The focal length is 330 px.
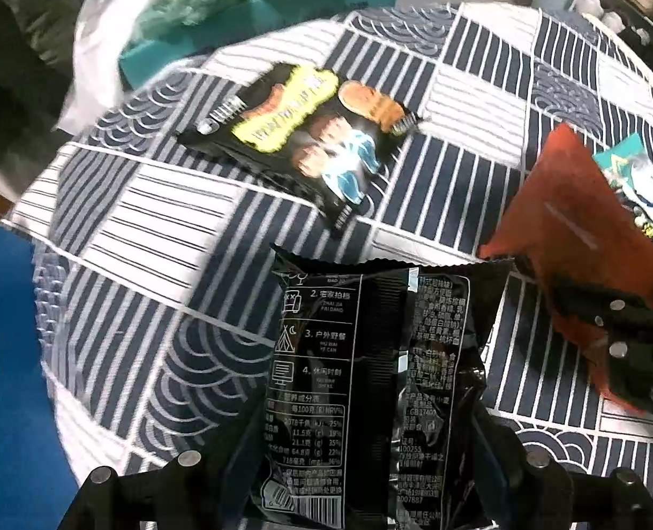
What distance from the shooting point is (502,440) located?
0.233 ft

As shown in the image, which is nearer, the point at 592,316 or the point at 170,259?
the point at 592,316

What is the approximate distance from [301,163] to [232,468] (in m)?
0.13

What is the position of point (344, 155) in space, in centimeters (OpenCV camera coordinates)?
(0.8, -5.3, 15.1)

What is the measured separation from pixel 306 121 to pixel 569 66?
0.782 feet

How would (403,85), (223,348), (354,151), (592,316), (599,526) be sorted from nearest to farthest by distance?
1. (599,526)
2. (592,316)
3. (223,348)
4. (354,151)
5. (403,85)

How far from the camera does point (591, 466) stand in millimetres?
93

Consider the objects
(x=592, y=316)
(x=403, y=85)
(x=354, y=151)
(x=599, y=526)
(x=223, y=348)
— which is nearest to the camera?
(x=599, y=526)

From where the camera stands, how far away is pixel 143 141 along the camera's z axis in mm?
168

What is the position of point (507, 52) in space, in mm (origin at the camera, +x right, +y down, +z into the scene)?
(132, -174, 189)

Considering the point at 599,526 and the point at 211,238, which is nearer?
the point at 599,526

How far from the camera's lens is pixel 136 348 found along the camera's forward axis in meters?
0.13

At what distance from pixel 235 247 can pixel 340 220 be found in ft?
0.16

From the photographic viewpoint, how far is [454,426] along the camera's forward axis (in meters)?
0.08

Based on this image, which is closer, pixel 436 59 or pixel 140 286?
pixel 140 286

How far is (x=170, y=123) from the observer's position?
0.561ft

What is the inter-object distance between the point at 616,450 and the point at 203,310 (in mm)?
213

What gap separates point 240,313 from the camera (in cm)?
13.7

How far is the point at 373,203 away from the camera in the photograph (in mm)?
154

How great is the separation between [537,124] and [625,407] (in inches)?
7.05

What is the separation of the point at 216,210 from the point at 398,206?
3.48 inches

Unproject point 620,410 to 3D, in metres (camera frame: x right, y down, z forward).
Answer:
(0.146, 0.068, 0.102)

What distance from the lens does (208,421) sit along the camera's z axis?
0.12m
